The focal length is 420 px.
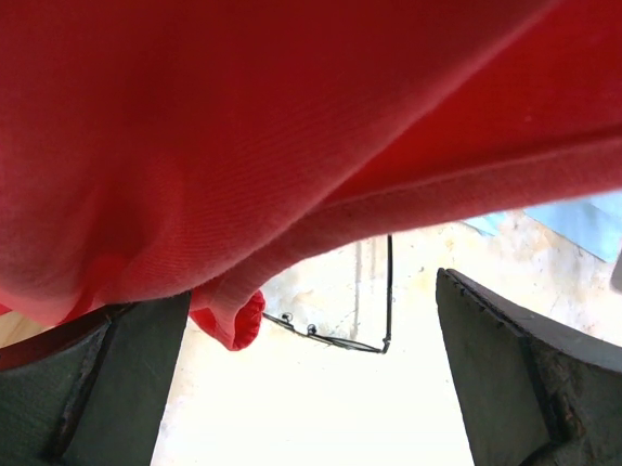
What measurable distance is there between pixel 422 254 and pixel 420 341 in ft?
0.259

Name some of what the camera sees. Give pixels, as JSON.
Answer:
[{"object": "hanging red garment", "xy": [229, 105]}]

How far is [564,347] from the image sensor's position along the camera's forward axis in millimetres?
80

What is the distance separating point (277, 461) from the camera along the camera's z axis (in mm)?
326

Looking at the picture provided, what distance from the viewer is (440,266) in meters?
0.396

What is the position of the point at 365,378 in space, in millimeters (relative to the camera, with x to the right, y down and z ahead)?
(46, 123, 357)

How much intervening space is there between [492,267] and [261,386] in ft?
0.809

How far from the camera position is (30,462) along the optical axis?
7.0cm

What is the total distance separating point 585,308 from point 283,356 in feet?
1.067

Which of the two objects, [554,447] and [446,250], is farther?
[446,250]

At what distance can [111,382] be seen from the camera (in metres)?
0.094

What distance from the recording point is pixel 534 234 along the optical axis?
1.428 ft

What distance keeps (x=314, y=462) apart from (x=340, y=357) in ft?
0.272

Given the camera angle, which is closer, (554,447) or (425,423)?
(554,447)

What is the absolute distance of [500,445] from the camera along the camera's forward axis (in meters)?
0.100

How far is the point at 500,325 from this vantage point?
9.8cm

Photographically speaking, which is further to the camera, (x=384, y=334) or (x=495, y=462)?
(x=384, y=334)

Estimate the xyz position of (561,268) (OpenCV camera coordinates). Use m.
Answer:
(0.262, 0.037, 0.439)
